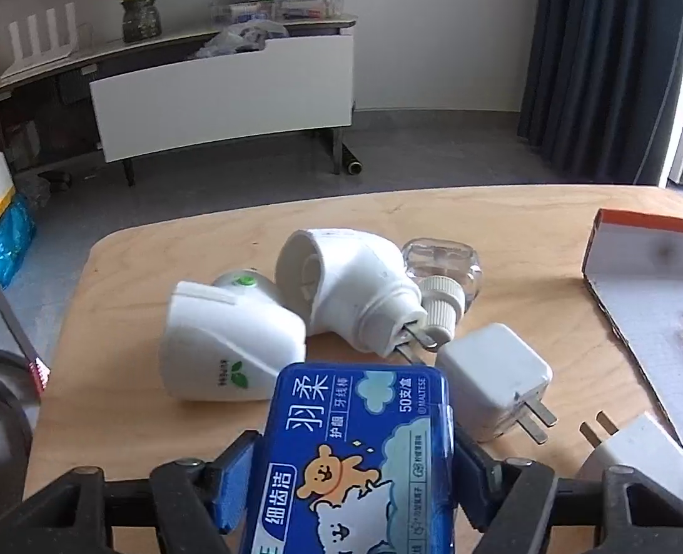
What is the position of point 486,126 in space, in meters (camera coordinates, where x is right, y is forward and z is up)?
(0.549, 1.705, 0.594)

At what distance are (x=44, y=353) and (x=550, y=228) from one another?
841 millimetres

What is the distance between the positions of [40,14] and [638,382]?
158.2cm

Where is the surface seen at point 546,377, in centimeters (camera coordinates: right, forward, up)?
(8.8, 18.5, -4.1)

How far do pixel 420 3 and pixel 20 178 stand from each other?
1.34 metres

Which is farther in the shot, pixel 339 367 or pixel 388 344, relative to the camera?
pixel 388 344

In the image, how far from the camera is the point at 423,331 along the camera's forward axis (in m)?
0.21

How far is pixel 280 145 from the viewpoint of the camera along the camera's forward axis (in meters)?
1.48

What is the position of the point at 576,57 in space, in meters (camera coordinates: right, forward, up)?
(0.712, 1.231, 0.713)

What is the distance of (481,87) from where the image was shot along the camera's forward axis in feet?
5.35

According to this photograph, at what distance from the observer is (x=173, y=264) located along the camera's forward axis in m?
0.30

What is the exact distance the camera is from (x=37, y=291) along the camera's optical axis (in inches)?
35.52

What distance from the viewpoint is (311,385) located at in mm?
144

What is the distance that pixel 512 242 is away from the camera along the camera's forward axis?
321 mm

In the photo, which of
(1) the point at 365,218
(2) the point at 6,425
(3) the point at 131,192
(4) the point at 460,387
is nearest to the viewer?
(4) the point at 460,387

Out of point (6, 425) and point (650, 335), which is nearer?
point (650, 335)

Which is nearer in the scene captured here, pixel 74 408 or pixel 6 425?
pixel 74 408

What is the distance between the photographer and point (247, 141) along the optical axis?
1501 millimetres

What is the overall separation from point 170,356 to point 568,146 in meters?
1.50

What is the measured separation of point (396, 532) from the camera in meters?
0.10

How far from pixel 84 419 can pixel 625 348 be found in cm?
29.2

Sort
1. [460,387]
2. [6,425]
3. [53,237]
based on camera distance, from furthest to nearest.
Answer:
[53,237] > [6,425] > [460,387]

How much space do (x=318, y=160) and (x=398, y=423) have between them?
4.369 feet
